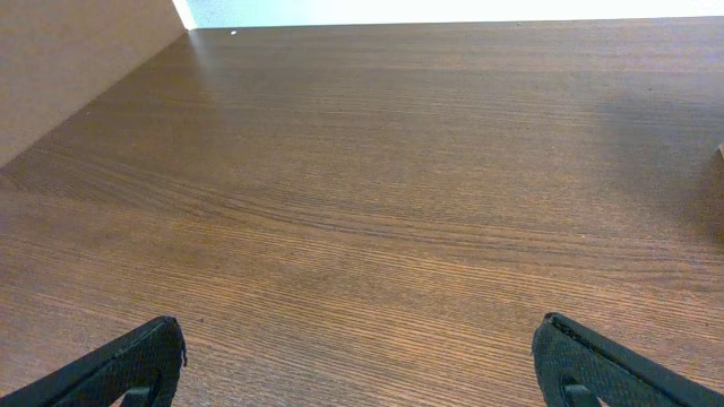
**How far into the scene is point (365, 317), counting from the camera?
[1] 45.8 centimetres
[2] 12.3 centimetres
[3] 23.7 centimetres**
[3] 23.7 centimetres

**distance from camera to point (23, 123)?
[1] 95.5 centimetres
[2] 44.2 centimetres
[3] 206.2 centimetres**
[2] 44.2 centimetres

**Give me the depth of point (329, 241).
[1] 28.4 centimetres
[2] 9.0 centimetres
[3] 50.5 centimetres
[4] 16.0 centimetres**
[1] 28.4 centimetres

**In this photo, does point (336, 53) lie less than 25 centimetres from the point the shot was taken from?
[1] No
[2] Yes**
[1] No

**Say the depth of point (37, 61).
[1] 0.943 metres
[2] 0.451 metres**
[2] 0.451 metres

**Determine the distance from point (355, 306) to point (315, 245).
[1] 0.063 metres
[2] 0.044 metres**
[1] 0.063 metres

